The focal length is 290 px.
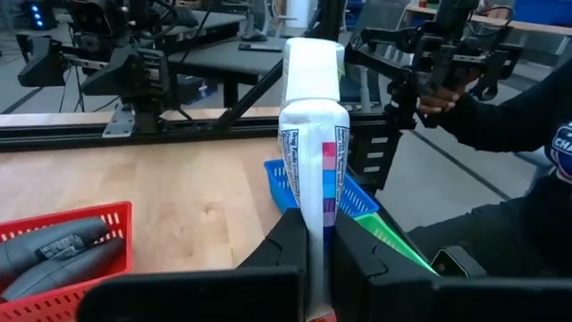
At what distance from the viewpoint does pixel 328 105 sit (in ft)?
0.288

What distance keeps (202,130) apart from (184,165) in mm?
115

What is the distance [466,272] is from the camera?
0.308 meters

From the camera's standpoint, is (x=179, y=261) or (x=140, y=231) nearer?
(x=179, y=261)

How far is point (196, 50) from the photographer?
1.063 meters

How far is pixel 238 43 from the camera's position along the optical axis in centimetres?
122.1

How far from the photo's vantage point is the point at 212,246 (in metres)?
0.378

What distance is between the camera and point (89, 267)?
0.300 m

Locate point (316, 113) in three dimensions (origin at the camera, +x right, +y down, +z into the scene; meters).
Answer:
(0.009, -0.015, 0.087)

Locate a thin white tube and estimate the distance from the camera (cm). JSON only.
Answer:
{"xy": [311, 134], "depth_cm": 8.7}

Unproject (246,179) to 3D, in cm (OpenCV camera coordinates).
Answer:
(-7.5, 2.7, 51.4)

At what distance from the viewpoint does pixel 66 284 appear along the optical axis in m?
0.281

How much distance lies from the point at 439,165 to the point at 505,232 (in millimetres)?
1838

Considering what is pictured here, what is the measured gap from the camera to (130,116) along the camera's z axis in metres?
0.626

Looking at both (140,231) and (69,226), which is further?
(140,231)

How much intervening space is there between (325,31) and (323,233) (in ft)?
1.839

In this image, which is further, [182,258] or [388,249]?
[182,258]

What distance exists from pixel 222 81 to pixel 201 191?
586 mm
